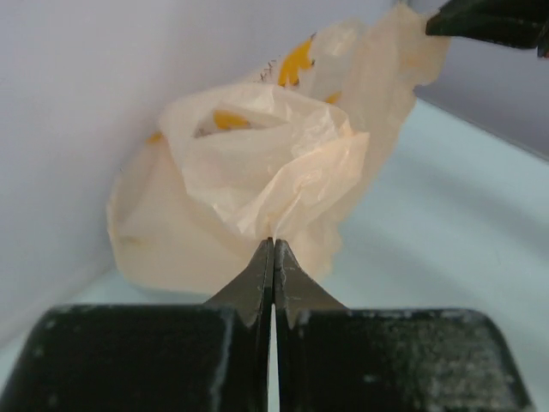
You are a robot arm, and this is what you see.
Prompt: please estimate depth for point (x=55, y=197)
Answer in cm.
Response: 40.1cm

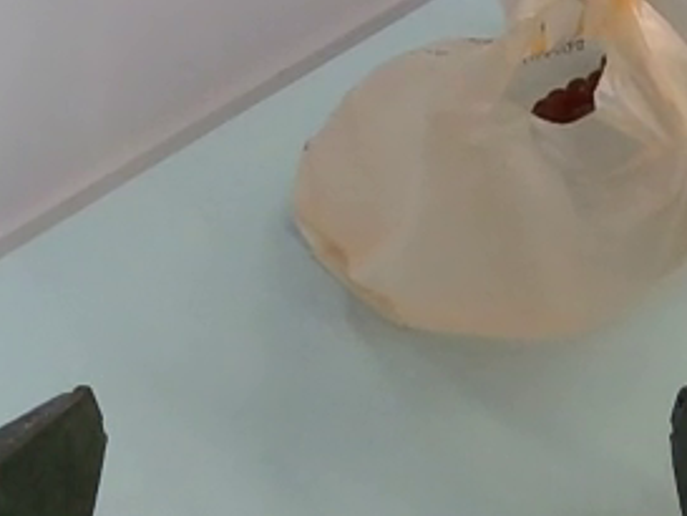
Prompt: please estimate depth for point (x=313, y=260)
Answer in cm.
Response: 67.4cm

